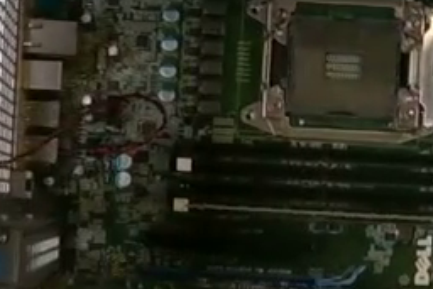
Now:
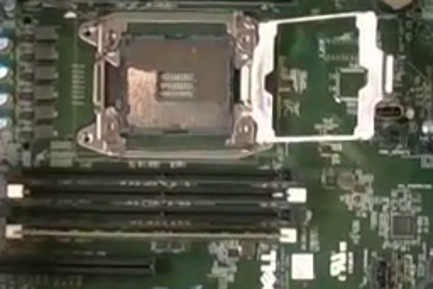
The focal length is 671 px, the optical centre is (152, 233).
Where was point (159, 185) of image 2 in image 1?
[320, 165]
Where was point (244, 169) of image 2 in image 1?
[405, 154]
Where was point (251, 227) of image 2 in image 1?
[411, 211]
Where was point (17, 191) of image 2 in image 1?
[186, 165]
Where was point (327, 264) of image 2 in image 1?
out of view
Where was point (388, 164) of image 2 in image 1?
out of view
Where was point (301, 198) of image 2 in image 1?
out of view
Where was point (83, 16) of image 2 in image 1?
out of view
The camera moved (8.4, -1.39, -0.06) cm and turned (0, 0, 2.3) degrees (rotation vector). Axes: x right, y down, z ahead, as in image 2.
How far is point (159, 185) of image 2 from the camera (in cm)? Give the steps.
Same point in image 1: (320, 165)
Lens distortion: small
Without the rotation = (320, 165) rotated by (0, 0, -2.3) degrees = (317, 158)
Disparity in x = 317 - 159 = 158 px
Pixels from centre = 317 - 152 = 165 px
Depth = (focal length · move right - pixels from centre · move ahead) / disparity = (671 · 8.4 - 165 · (-0.06)) / 158 = (5636.4 - (-9.9)) / 158 = 5646.3 / 158 = 35.7 cm
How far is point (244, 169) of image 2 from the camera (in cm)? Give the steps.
Same point in image 1: (405, 154)
Lens distortion: small
Without the rotation = (405, 154) rotated by (0, 0, -2.3) degrees = (402, 144)
Disparity in x = 402 - 244 = 158 px
Pixels from centre = 402 - 152 = 250 px
Depth = (focal length · move right - pixels from centre · move ahead) / disparity = (671 · 8.4 - 250 · (-0.06)) / 158 = (5636.4 - (-15)) / 158 = 5651.4 / 158 = 35.8 cm
